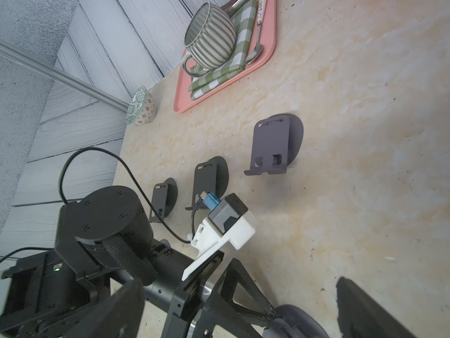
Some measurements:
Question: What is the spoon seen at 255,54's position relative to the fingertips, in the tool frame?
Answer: Right 24 mm; up 97 mm; forward 352 mm.

